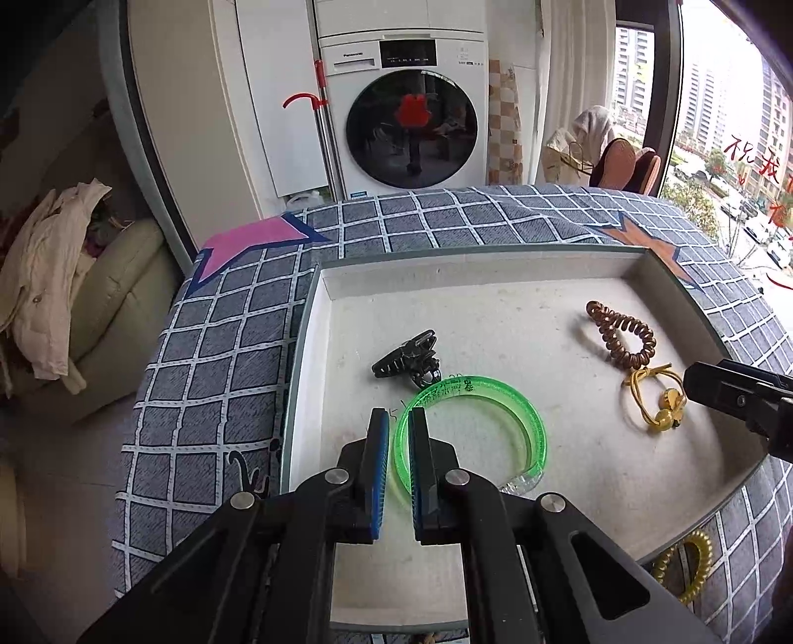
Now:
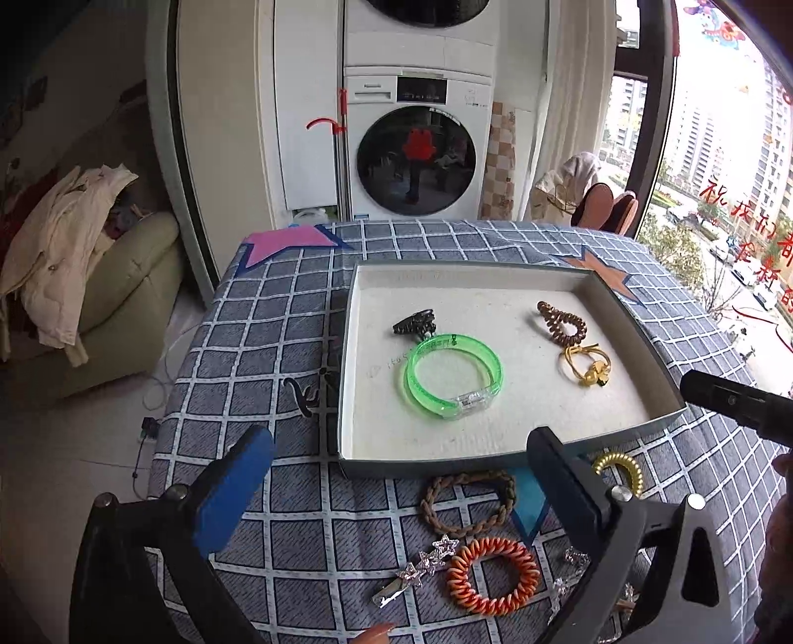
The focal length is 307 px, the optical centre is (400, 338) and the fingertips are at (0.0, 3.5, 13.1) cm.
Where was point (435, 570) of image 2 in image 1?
out of view
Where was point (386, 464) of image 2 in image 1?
[361, 627]
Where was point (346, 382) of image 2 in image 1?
[294, 473]
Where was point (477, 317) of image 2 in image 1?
[501, 332]
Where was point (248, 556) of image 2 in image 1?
out of view
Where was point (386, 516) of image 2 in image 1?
out of view
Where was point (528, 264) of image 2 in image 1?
[564, 244]
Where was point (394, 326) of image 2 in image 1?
[375, 366]
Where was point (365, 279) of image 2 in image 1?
[336, 285]
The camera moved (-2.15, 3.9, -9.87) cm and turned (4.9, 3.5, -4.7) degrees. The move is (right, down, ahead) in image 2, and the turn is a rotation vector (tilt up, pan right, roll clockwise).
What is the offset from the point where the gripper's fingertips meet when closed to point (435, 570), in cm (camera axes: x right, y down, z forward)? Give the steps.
Same point in image 1: out of view, so can't triangulate
Depth ≈ 14.1 cm
Right of the camera ≈ 2.1 cm
Down from the camera ≈ 13.5 cm
Offset = (right, down, depth) − fingertips = (2.1, 13.5, 14.1) − (0.0, 3.5, 13.1) = (2.1, 10.0, 1.0) cm
Between the fingers? no
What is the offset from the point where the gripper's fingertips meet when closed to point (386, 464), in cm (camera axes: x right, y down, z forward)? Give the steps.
Same point in image 1: (361, 627)
Lens distortion: too large to triangulate
Depth ≈ 16.1 cm
Right of the camera ≈ -0.7 cm
Down from the camera ≈ 7.0 cm
Offset = (right, down, depth) − fingertips = (-0.7, 7.0, 16.1) − (0.0, 3.5, 13.1) = (-0.7, 3.5, 3.0) cm
Between the fingers? no
